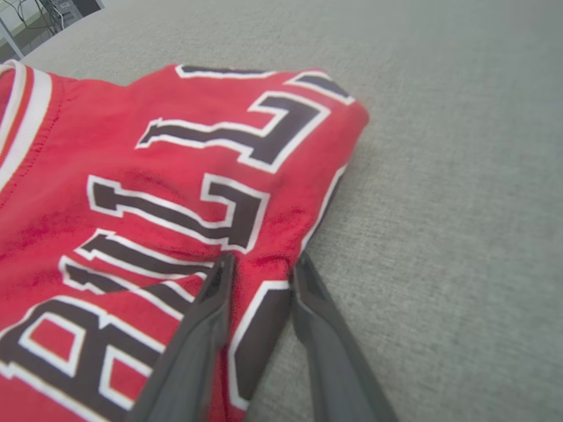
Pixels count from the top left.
Checking: how far is the garment seen at (119, 176) from my camera right now? A rough figure will do. Use a full sentence.

Looking through the camera, the garment seen at (119, 176) is about 99 mm away.

Which is the more distant of the surface at (36, 97) and the surface at (192, 286)? Use a full sentence.

Between the surface at (36, 97) and the surface at (192, 286), the one lying at greater depth is the surface at (36, 97).

What's the distance from my viewpoint to the surface at (448, 40)? A rough figure will do. Use a full sentence.

Seen from the camera, the surface at (448, 40) lies at a depth of 136 mm.

Which of the surface at (47, 132) or the surface at (224, 245) is the shorter distance from the camera? Use a full sentence.

Of the surface at (47, 132) and the surface at (224, 245), the shallower in depth is the surface at (224, 245).

distance from camera to the surface at (63, 276)? A rough figure will do. Use a full sentence.

The range from the camera to the surface at (63, 276) is 94 mm.

How distant is the surface at (224, 245) from the garment seen at (119, 176)? A rough figure will do. Use a full sentence.

The surface at (224, 245) lies at a distance from the garment seen at (119, 176) of about 46 mm.

